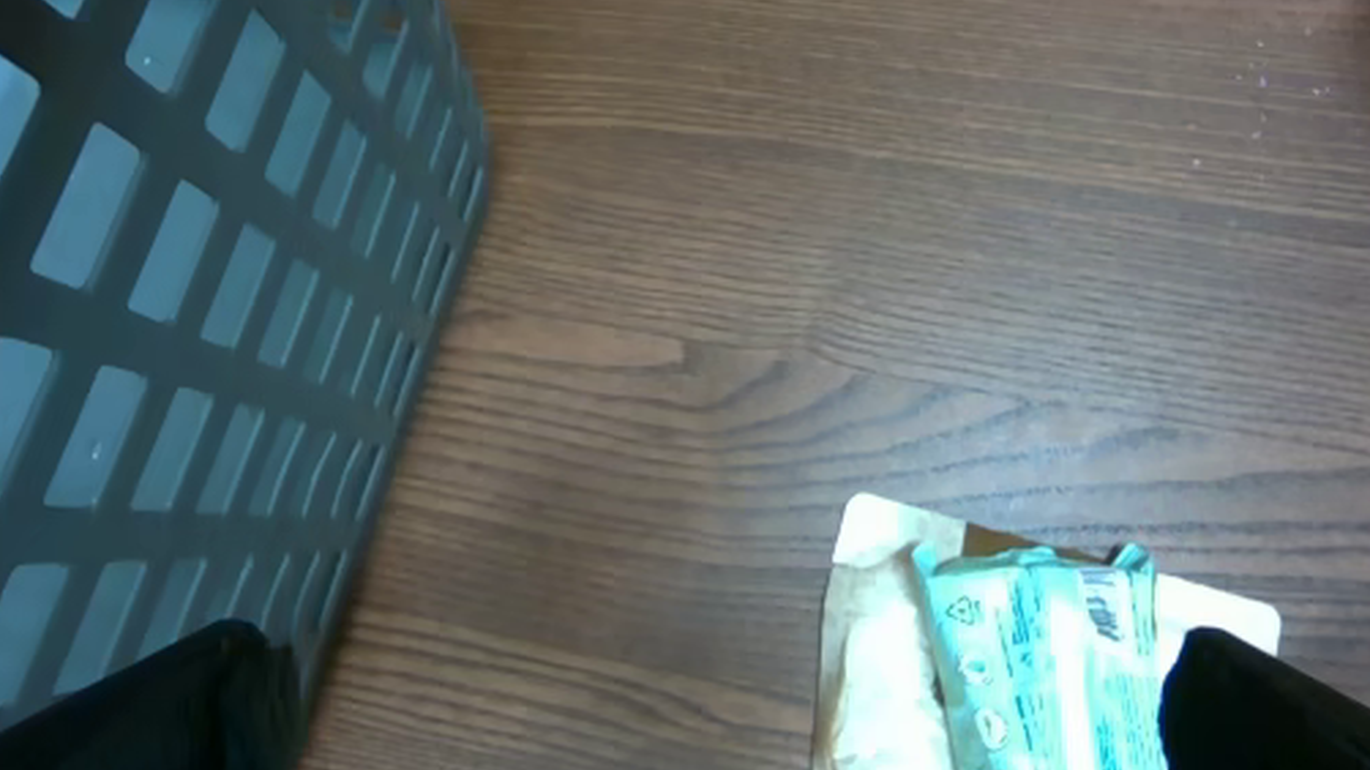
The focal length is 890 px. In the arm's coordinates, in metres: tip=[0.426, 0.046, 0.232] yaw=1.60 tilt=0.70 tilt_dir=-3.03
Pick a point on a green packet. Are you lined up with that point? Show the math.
Green packet: at (1043, 621)
Where the gripper would land if it went straight down: (742, 611)
Offset right in the image ~ 0.097 m
Offset up in the image ~ -0.001 m
Image right, in the arm's axes = (cos(yaw), sin(yaw)) = (cos(1.60), sin(1.60)) = (-0.029, 1.000)
Image up, in the arm's axes = (-sin(yaw), cos(yaw)) = (-1.000, -0.029)
Move = offset right * image right + offset up * image up = 0.097 * (-0.029, 1.000) + (-0.001) * (-1.000, -0.029) = (-0.002, 0.097) m
Goal = tip + move = (0.426, 0.046) + (-0.002, 0.097) = (0.424, 0.143) m
Distance to move = sqrt((-0.002)**2 + 0.097**2) = 0.097 m
Lined up (within 0.02 m)? 0.097 >= 0.02, so no
